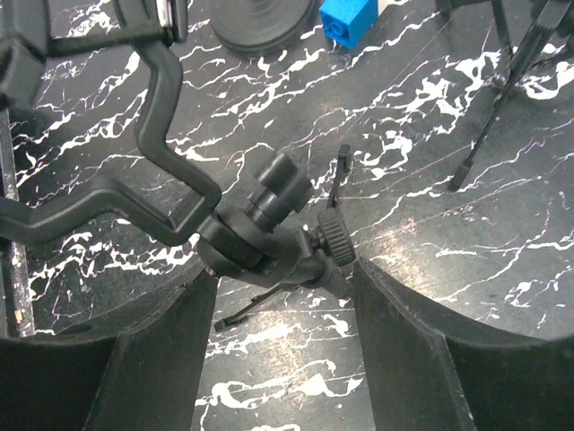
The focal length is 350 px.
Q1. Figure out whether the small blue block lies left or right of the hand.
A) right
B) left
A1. A

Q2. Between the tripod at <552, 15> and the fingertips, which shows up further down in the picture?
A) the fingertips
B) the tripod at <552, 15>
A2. A

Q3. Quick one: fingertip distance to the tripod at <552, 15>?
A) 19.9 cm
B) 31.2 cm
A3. A

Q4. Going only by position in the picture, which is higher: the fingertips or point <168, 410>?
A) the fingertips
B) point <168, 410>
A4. A

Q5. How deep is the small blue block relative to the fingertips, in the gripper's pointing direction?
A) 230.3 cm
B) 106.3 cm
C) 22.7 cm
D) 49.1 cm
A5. C

